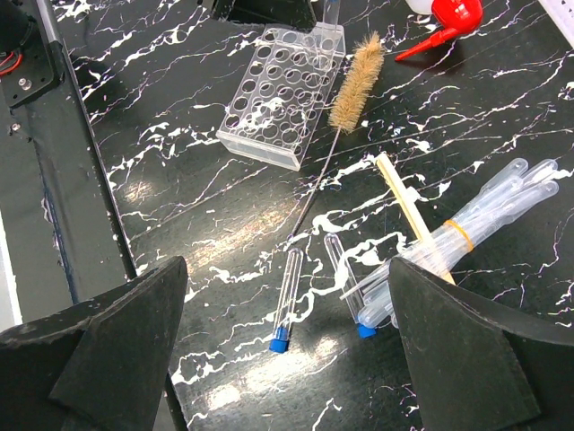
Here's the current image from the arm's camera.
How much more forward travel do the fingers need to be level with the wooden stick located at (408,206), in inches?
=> 4
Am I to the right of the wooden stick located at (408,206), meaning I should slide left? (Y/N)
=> N
